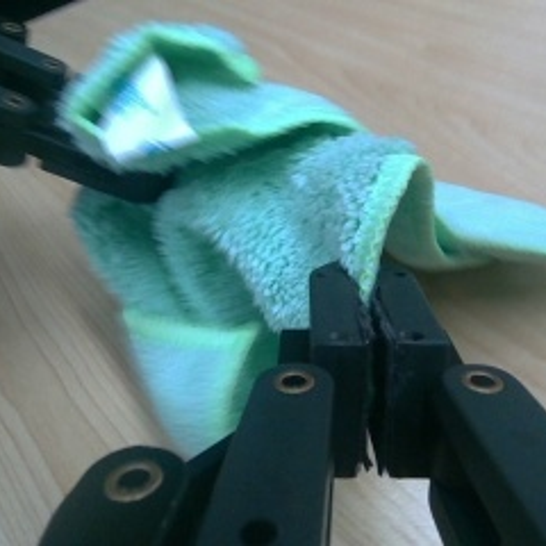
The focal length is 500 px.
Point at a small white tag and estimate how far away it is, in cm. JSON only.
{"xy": [144, 123], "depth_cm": 12.9}
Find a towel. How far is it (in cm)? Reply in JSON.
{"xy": [301, 192], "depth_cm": 12.6}
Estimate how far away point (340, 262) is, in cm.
10.5
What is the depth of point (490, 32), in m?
0.323
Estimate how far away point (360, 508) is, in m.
0.147
